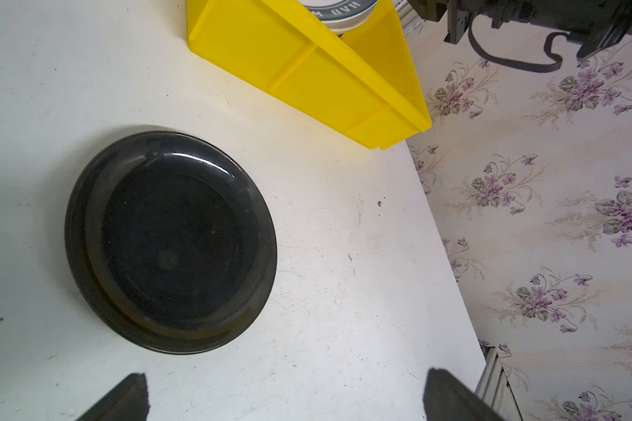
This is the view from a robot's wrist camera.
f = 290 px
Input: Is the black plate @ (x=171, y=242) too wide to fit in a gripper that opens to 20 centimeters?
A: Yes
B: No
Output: B
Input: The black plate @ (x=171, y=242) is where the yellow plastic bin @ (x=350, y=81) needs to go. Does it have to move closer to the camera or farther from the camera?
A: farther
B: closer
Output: B
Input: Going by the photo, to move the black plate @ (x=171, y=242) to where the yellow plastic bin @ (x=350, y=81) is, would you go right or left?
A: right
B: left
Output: A
